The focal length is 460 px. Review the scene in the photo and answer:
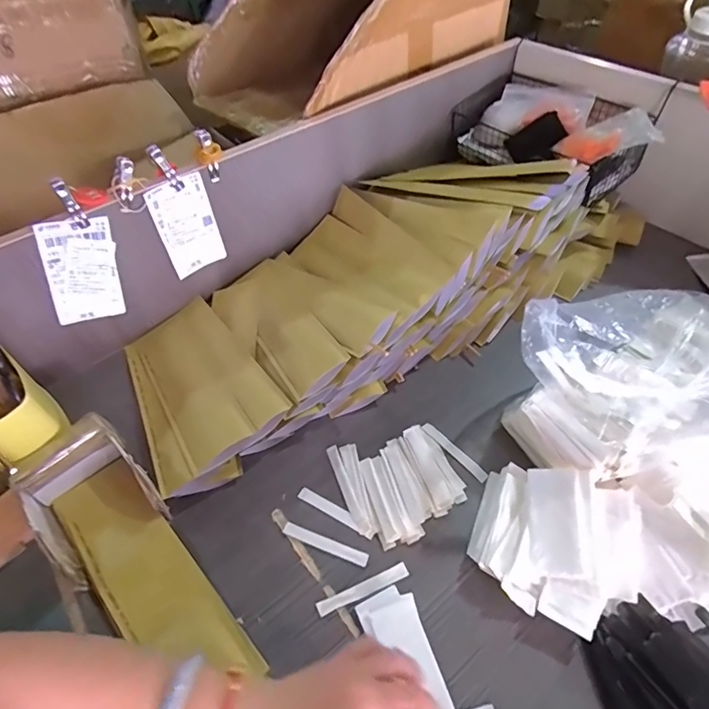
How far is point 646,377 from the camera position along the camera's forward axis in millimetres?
425

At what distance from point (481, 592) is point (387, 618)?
94mm

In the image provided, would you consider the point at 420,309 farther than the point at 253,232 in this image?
No

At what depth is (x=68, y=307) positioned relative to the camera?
57.4 centimetres

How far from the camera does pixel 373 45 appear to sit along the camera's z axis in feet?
2.180

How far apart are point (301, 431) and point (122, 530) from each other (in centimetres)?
21.0

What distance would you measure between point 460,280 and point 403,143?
30.5 centimetres

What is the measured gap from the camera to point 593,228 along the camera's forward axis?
0.693m

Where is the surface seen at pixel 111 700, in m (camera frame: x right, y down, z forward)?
(-0.158, 0.224, 0.299)

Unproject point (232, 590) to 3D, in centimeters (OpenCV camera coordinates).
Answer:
(-11.7, 22.6, 44.2)

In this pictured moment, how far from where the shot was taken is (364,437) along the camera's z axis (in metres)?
0.540

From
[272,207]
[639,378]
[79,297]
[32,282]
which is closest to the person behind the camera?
[639,378]

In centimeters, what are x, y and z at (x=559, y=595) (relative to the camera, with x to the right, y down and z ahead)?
(17.9, 21.1, 40.3)

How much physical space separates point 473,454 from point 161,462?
352 mm

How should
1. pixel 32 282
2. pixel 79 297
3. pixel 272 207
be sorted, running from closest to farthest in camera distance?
pixel 32 282 < pixel 79 297 < pixel 272 207

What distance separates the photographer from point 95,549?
1.514ft

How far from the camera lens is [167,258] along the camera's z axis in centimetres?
62.2

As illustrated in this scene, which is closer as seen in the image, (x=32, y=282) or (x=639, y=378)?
(x=639, y=378)

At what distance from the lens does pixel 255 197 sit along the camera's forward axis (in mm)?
624

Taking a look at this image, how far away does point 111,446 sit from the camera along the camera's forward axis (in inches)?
20.43

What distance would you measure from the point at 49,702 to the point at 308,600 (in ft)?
0.696

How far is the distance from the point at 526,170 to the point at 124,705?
2.312 ft
